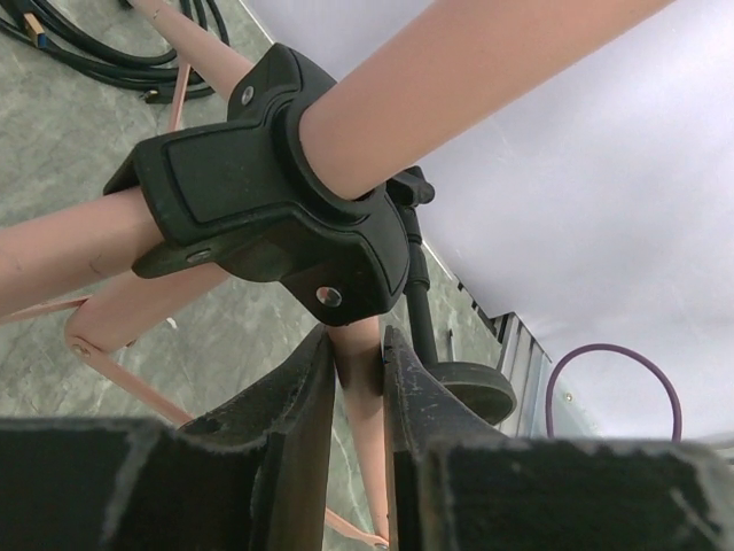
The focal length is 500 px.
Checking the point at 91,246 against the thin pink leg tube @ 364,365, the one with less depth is the point at 91,246.
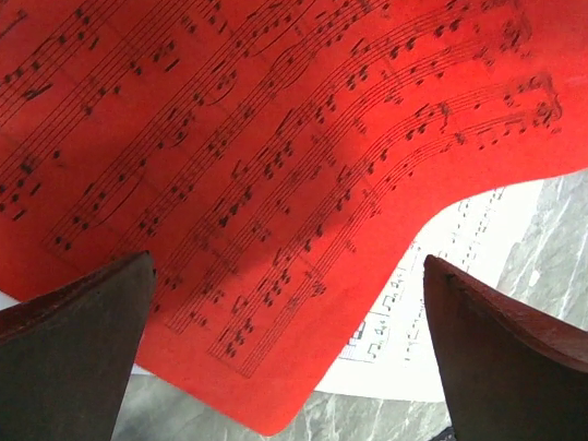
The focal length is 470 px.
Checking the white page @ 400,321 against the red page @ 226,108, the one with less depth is the red page.
